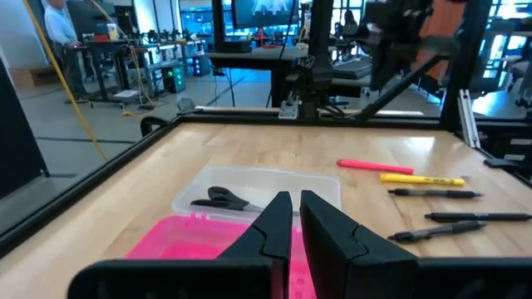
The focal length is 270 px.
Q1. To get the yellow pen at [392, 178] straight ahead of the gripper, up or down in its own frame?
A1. Down.

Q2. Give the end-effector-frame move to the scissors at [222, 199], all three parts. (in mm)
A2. Left 77mm, then down 141mm, then forward 245mm.

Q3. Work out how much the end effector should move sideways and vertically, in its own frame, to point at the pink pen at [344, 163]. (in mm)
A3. Right 135mm, then down 140mm.

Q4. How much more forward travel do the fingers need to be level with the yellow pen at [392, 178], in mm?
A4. About 322mm.

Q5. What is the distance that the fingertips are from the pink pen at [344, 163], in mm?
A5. About 429mm.

